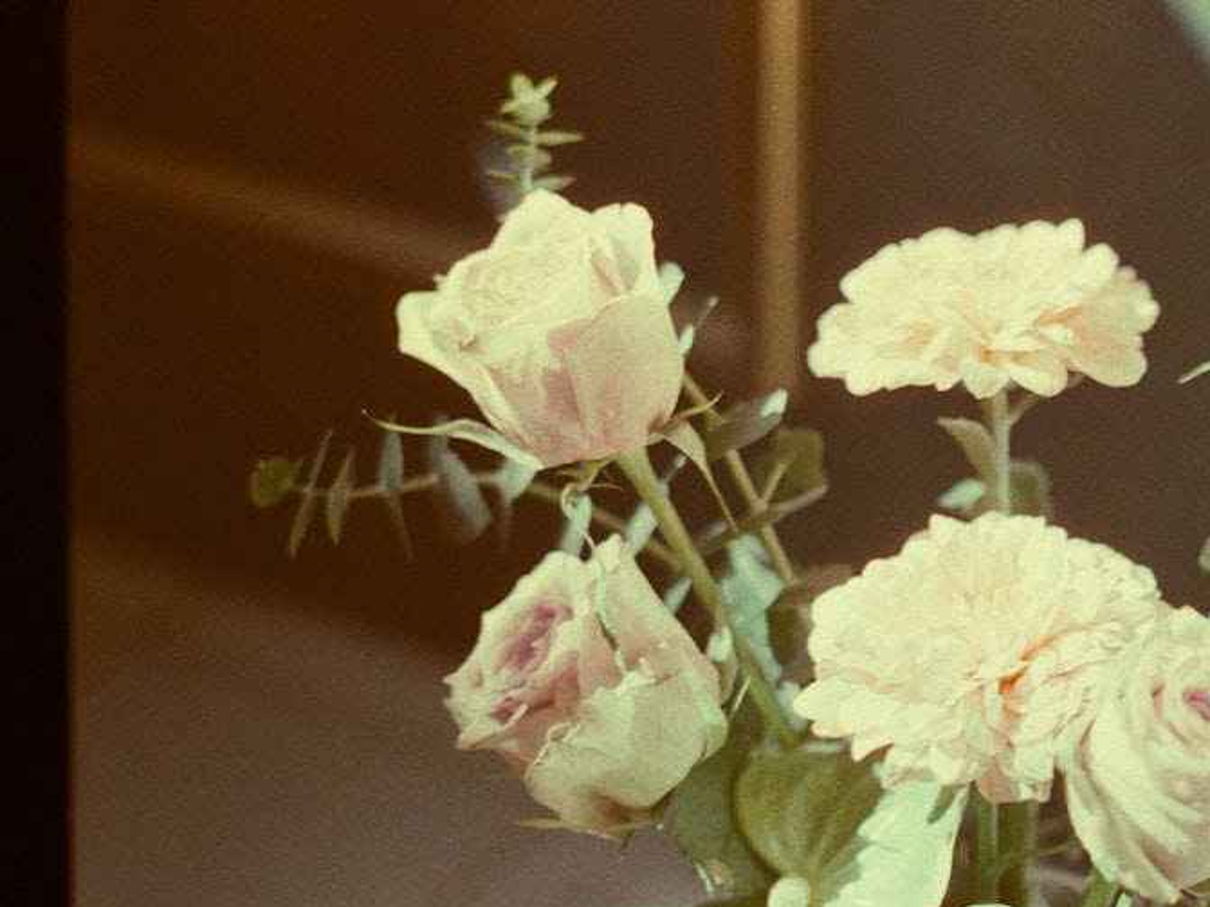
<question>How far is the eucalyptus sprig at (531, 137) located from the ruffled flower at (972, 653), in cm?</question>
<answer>19.3cm.</answer>
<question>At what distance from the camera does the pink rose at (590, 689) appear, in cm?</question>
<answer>82.0cm.</answer>
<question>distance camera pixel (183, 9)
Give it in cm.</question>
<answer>112.9cm.</answer>
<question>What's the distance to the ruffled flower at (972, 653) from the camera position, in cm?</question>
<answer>77.3cm.</answer>
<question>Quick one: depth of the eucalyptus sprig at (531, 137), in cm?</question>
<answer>87.0cm.</answer>
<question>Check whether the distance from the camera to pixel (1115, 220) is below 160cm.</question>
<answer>Yes.</answer>
